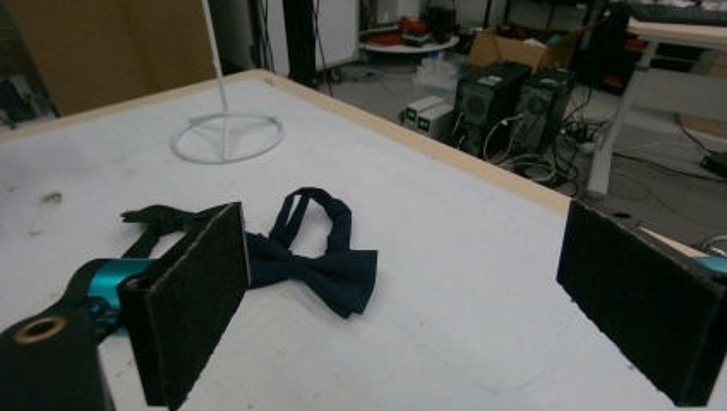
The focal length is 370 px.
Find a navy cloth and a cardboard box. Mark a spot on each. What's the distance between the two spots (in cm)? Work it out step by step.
Navy cloth: pixel (340, 274), depth ~ 27.2 cm
Cardboard box: pixel (498, 45), depth ~ 227.7 cm
Gap in the image plane ~ 132.8 cm
Depth gap = 227.7 - 27.2 = 200.5 cm
Straight-line distance = sqrt(gap in the image plane**2 + depth gap**2) = sqrt(132.8**2 + 200.5**2) = 240.5 cm
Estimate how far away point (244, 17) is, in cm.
200.8
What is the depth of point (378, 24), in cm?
277.1
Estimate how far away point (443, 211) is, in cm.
35.8
